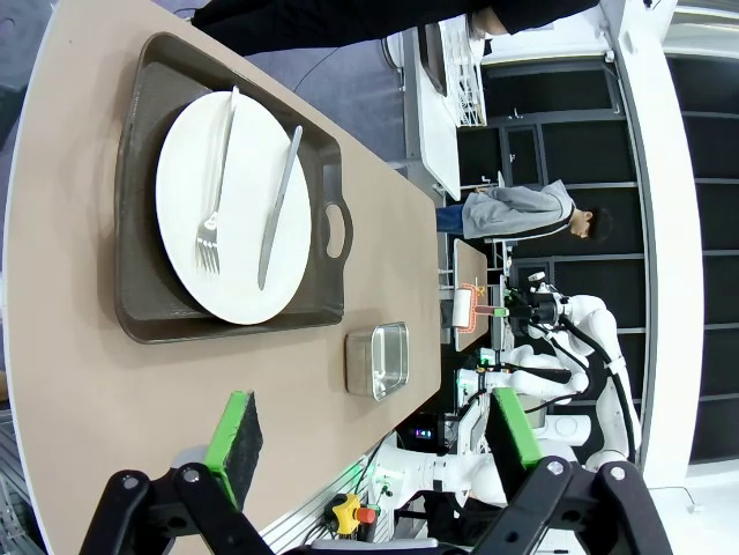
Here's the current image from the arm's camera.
Question: Judging from the image, how far is the spot at pixel (x=127, y=354) from the spot at pixel (x=671, y=526) in cm?
Answer: 418.5

Question: Distance of the spot at pixel (x=127, y=354) from the lens in cm?
Answer: 31.9

Question: So how far away from us is the spot at pixel (x=36, y=86) in this picture in cm?
Answer: 22.3

Question: Straight-line distance, the spot at pixel (x=708, y=273) to the spot at pixel (x=290, y=180) in cm?
Answer: 430.4

